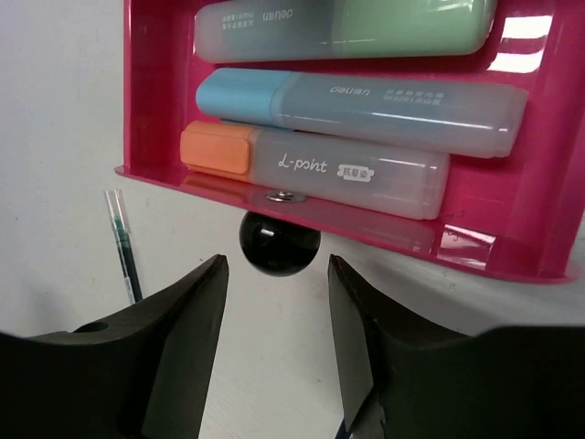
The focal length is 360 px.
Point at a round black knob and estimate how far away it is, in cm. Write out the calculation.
Location: (279, 247)
Edges: (240, 237), (313, 258)
Size in pixels = √((313 - 240)² + (258 - 237)²) = 76 px
Real size ≈ 2.8 cm
Depth = focal length × real size / size in pixels = 360 × 2.8 / 76 = 13.3 cm
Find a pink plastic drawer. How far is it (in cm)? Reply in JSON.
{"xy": [506, 224], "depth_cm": 10.9}
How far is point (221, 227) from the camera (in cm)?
26.4
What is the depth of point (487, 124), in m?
0.095
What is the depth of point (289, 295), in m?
0.232
